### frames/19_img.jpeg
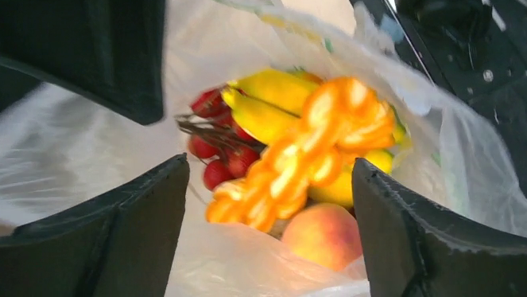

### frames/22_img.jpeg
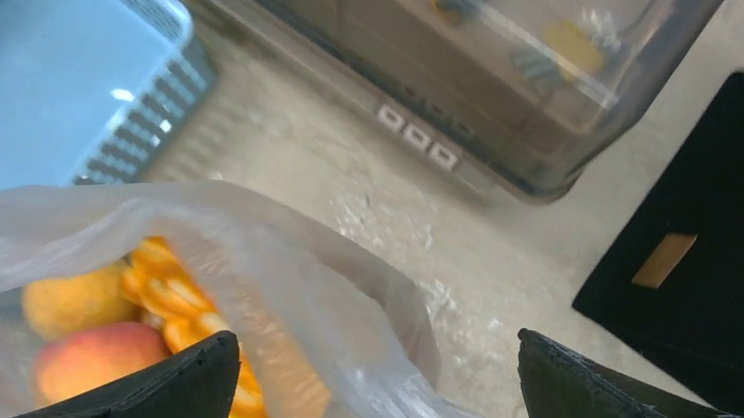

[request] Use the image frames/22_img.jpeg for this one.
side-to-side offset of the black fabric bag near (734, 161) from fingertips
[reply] right by 27.5 centimetres
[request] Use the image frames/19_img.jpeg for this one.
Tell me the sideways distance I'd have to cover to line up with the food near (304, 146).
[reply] right by 2.1 centimetres
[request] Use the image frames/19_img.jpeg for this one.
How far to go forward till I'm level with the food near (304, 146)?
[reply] 8.5 centimetres
